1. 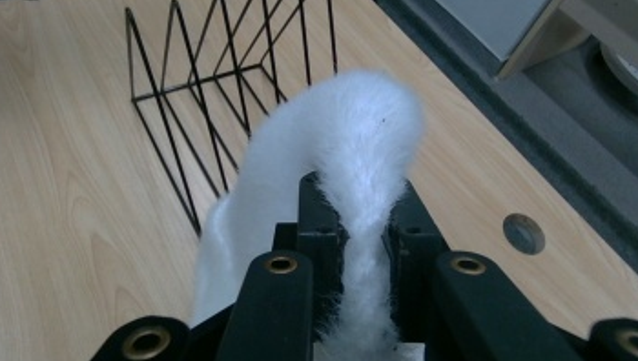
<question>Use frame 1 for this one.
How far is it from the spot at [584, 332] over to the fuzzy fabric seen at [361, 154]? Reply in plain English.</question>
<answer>I get 395mm.</answer>
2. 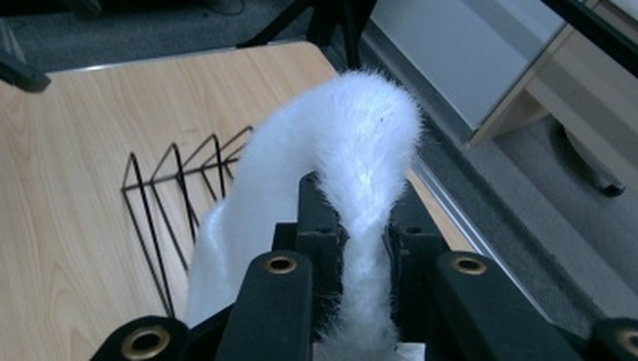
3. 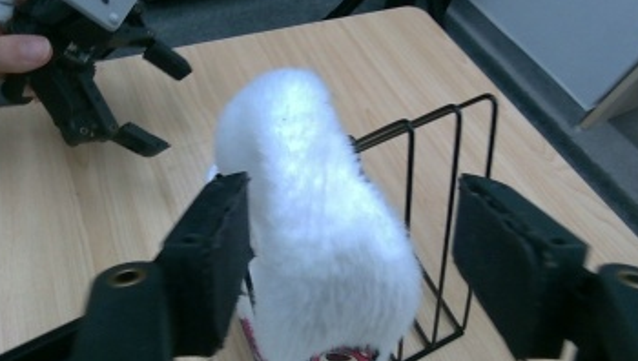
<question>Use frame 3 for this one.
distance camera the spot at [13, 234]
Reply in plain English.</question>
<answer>Roughly 315mm from the viewpoint.</answer>
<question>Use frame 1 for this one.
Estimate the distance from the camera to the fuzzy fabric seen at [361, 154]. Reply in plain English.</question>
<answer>About 106mm.</answer>
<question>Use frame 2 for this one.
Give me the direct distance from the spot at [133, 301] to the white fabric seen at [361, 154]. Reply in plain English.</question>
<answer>They're about 369mm apart.</answer>
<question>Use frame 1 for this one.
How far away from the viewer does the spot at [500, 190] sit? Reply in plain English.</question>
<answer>I'd say 453mm.</answer>
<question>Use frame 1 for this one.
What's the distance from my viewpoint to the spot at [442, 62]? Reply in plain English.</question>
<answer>1527mm.</answer>
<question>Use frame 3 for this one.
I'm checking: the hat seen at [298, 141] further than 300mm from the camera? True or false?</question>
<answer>false</answer>
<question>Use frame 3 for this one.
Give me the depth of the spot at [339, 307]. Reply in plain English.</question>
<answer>Around 146mm.</answer>
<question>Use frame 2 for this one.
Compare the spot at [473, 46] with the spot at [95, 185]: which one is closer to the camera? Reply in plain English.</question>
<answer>The spot at [95, 185] is nearer.</answer>
